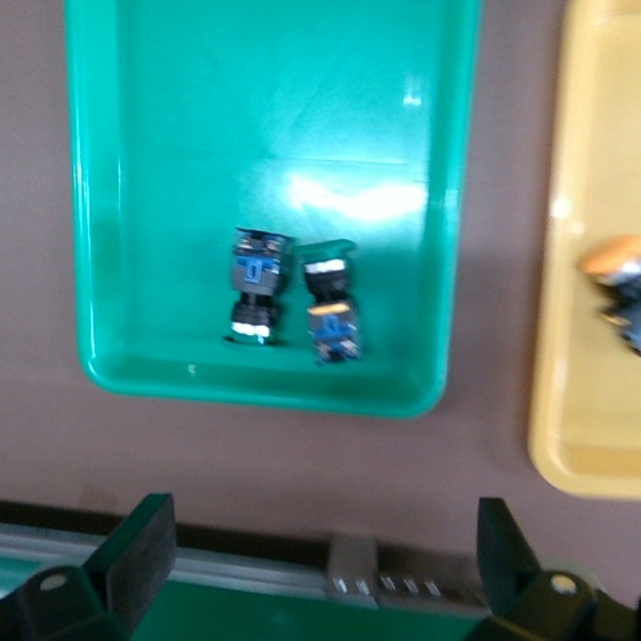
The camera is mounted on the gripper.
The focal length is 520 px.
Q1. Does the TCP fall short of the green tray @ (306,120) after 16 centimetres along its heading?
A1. Yep

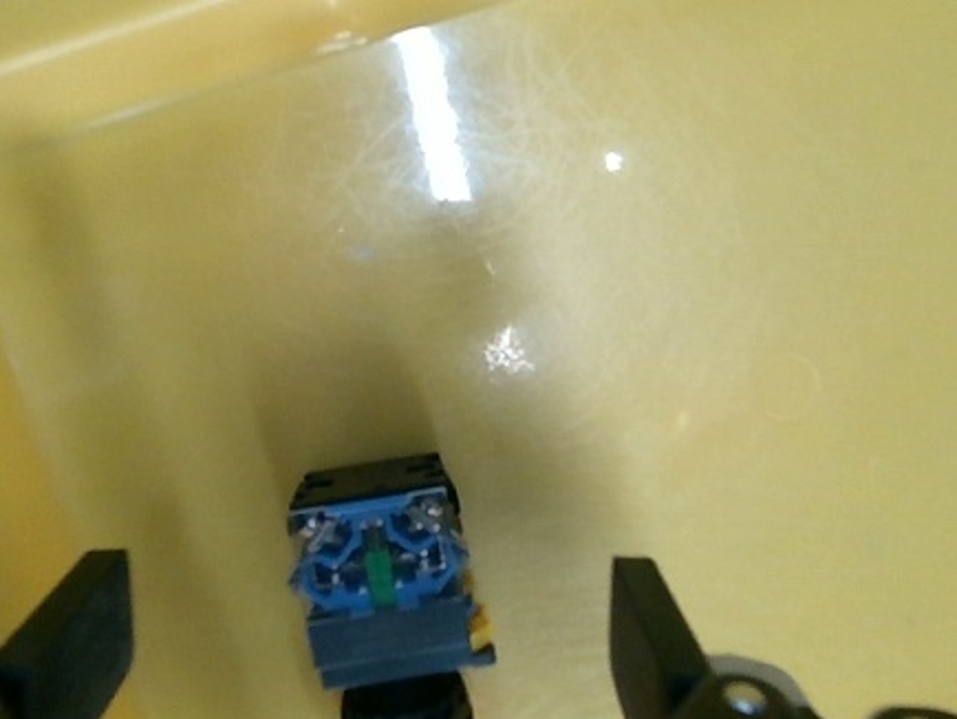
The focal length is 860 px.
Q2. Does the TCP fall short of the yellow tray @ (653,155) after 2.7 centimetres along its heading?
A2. Yep

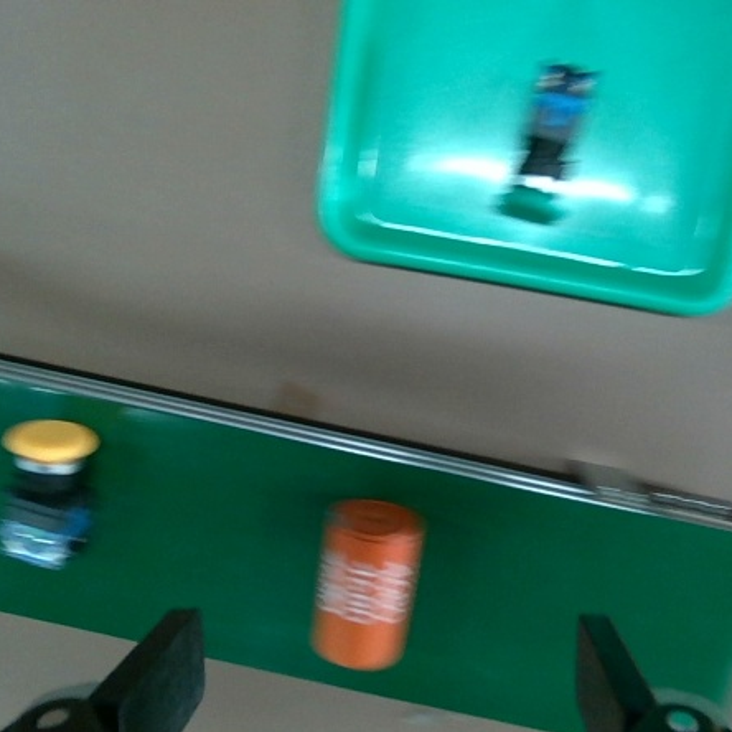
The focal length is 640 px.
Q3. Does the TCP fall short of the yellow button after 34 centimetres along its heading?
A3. Nope

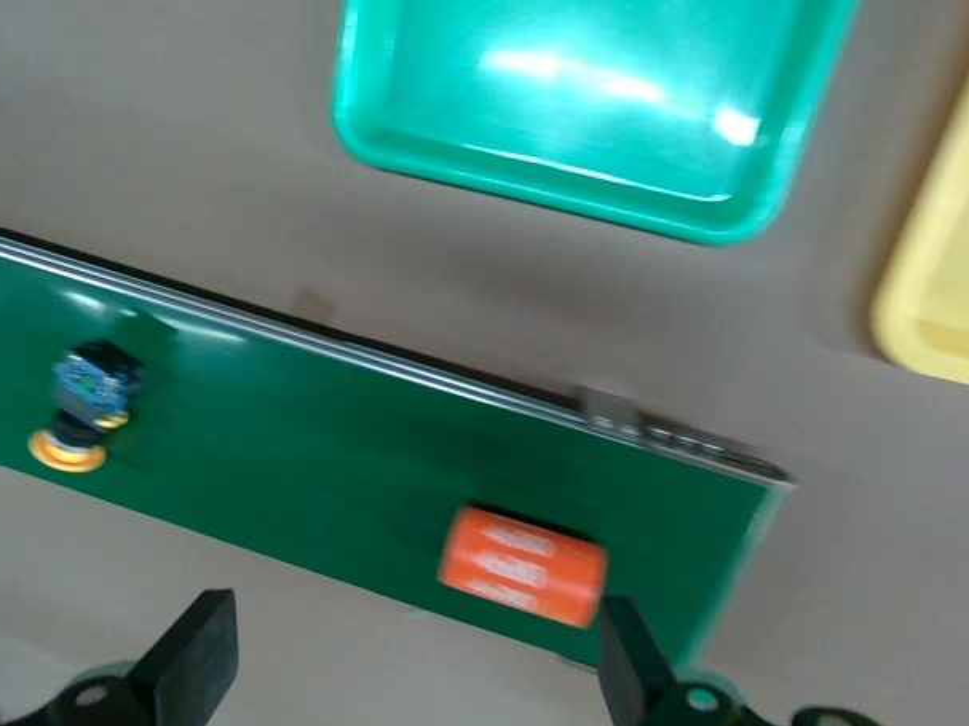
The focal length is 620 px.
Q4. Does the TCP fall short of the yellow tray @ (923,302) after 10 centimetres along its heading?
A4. Yep

